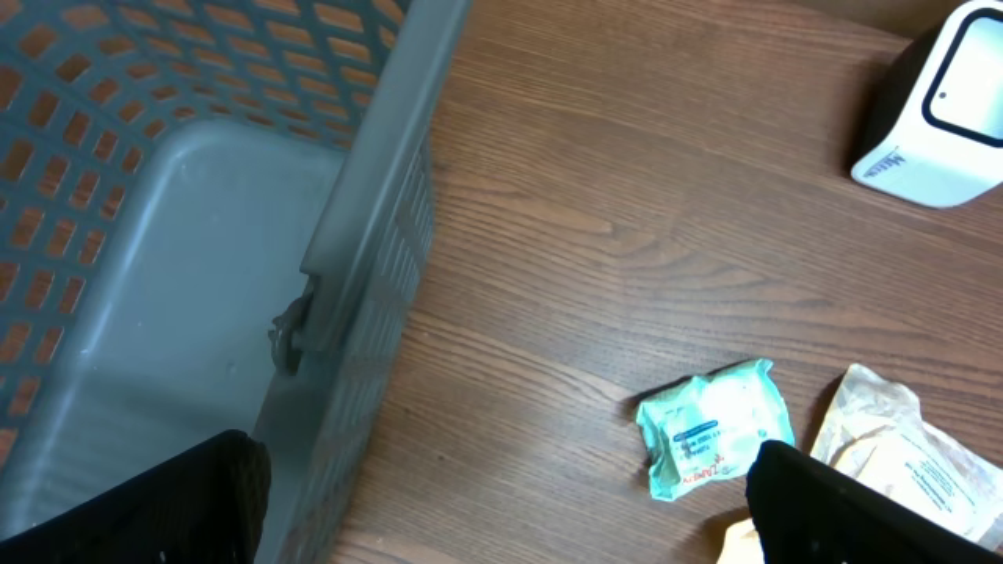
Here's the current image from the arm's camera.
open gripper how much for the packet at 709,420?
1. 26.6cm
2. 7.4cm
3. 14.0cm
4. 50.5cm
2
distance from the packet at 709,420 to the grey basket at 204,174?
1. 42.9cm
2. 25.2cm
1
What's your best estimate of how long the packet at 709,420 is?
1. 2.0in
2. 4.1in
2
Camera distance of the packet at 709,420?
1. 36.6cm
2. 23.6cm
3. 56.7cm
1
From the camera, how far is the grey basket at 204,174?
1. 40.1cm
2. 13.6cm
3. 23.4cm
1
